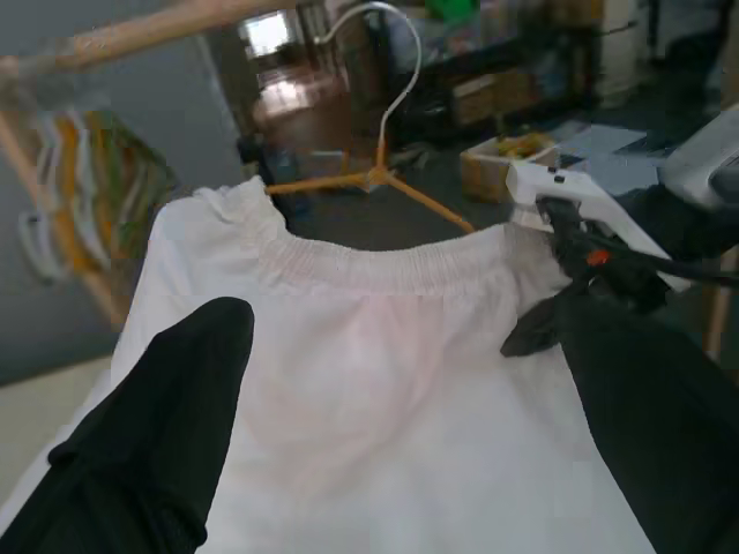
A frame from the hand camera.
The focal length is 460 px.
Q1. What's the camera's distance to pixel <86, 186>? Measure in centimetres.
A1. That's 48.1 cm.

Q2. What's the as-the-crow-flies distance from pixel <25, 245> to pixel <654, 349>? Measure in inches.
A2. About 23.1 in.

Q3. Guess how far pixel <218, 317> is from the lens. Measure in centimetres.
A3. 8.8 cm, roughly.

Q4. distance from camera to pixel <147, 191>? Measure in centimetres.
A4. Roughly 57.1 cm from the viewpoint.

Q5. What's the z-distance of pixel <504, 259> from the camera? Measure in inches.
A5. Estimated at 12.4 in.

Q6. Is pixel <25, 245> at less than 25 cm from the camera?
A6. No

